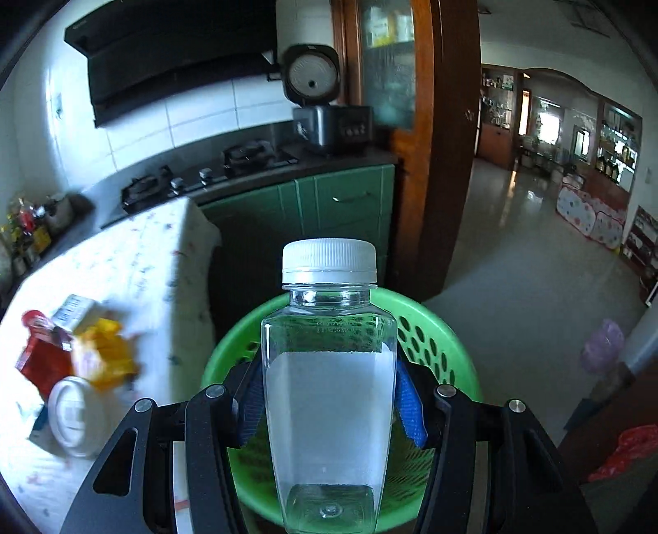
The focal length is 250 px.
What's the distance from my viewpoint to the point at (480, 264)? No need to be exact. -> around 153 cm
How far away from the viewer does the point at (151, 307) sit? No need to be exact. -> around 28 cm
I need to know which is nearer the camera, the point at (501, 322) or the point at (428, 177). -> the point at (428, 177)
